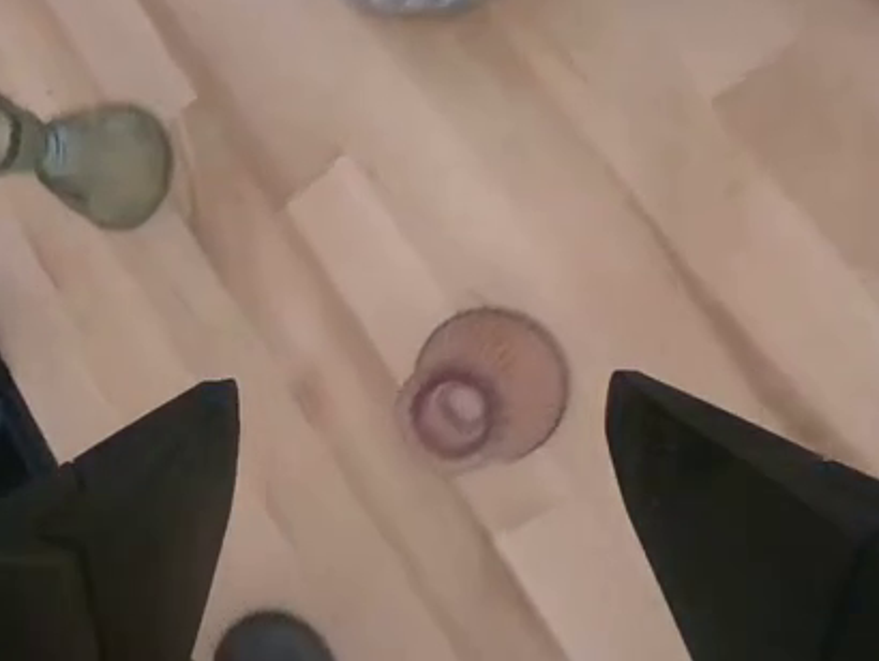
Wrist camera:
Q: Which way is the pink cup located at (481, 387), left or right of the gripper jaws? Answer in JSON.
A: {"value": "right"}
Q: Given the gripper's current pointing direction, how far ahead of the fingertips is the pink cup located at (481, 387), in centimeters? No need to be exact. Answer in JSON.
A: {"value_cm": 11}
